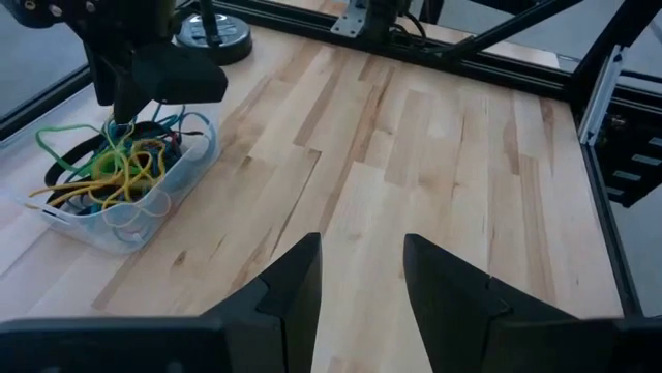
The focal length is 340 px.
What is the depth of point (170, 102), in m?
0.236
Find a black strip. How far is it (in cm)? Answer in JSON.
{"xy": [631, 305], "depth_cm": 34.4}
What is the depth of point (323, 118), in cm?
48.9
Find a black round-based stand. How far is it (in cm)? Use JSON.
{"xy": [233, 40], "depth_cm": 55.4}
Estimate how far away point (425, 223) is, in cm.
38.9
